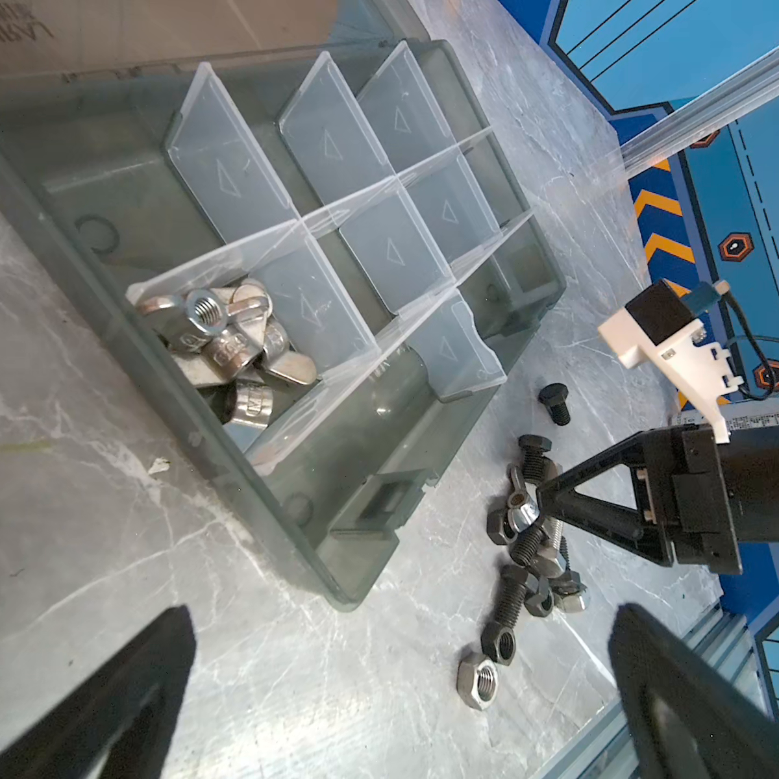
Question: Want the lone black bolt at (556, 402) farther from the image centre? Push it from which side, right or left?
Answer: left

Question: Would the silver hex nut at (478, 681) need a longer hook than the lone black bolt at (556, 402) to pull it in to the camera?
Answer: no

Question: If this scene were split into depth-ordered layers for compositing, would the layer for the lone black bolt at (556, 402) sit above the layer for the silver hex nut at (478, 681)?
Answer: no

